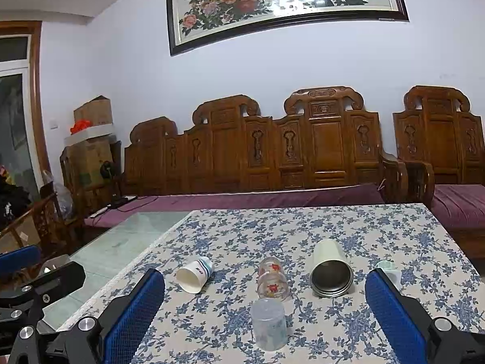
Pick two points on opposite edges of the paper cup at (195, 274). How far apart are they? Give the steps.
Physical size ≈ 6.0 cm
Edge pixels: (188, 263), (203, 285)
Size in the image = √((203 - 188)² + (285 - 263)²) = 27 px
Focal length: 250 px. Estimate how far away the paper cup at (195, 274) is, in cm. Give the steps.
Depth = focal length × physical size / size in the image = 250 × 6.0 / 27 = 55.6 cm
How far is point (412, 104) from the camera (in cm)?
132.2
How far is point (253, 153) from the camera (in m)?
1.67
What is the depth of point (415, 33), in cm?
115.5
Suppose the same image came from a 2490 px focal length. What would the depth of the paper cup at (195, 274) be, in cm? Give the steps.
Depth = focal length × physical size / size in the image = 2490 × 6.0 / 27 = 553.3 cm
